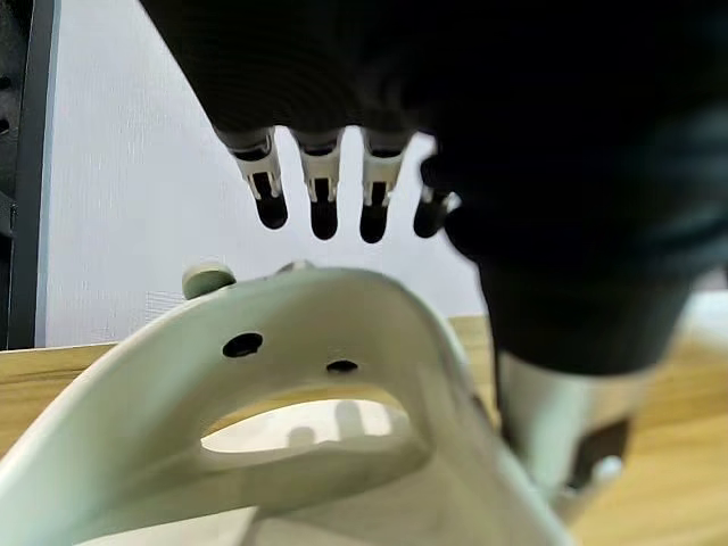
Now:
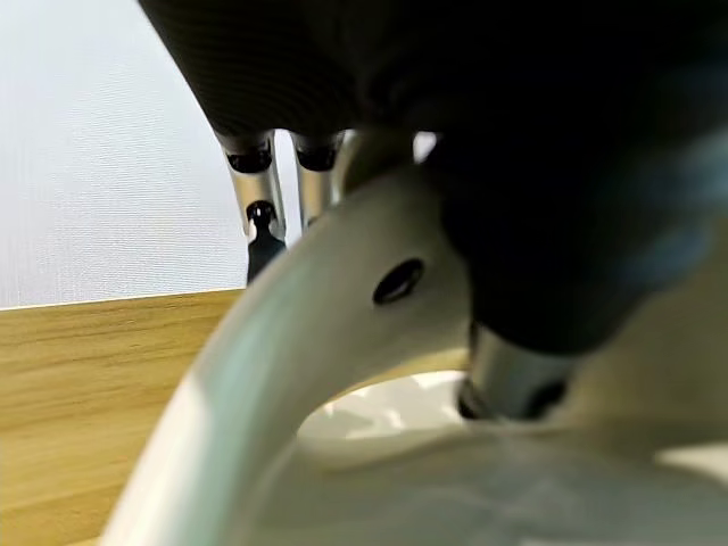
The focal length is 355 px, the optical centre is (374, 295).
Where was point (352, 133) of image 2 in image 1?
on the gripper
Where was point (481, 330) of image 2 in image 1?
on the gripper
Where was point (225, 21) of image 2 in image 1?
on the gripper
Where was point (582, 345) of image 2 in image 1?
on the gripper
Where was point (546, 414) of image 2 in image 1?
on the gripper
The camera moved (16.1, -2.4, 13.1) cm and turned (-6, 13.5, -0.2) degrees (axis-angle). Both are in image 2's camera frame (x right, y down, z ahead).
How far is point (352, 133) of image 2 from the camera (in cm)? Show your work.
Match in image 1: it moves with the camera, so can't triangulate
Depth by eye ≈ 6.4 cm
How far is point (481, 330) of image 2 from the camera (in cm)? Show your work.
Match in image 1: it moves with the camera, so can't triangulate
Depth by eye ≈ 6.8 cm
